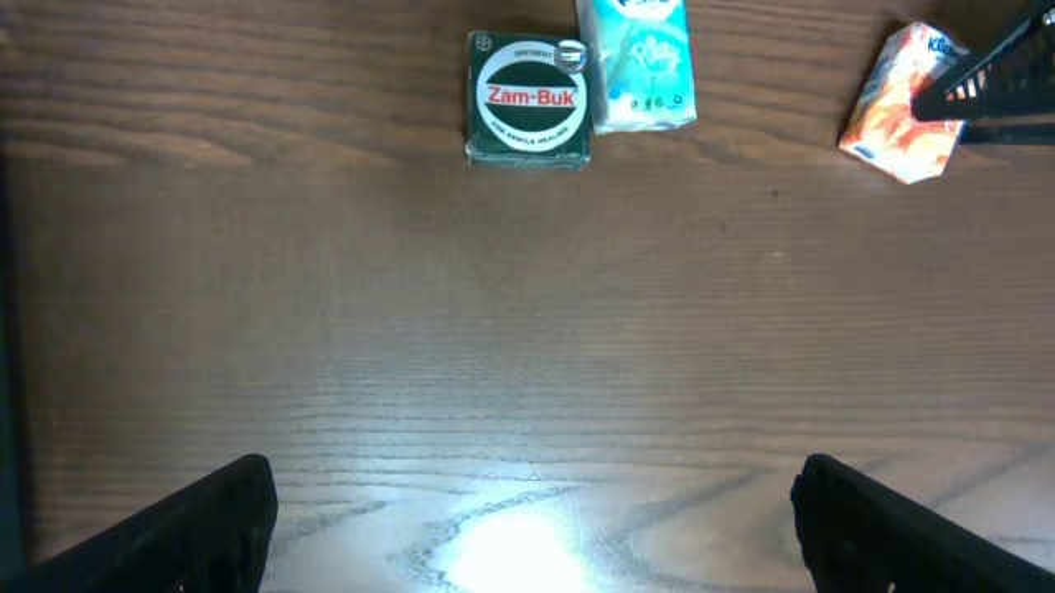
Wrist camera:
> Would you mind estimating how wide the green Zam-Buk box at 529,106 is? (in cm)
It's about 6.0cm across.
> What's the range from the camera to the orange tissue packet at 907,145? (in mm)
Somewhere near 293mm.
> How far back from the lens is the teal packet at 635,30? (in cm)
Approximately 26.6cm.
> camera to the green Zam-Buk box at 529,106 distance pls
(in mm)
About 270mm from the camera.
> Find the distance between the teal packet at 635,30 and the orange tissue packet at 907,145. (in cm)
Best guess: 16.6cm.
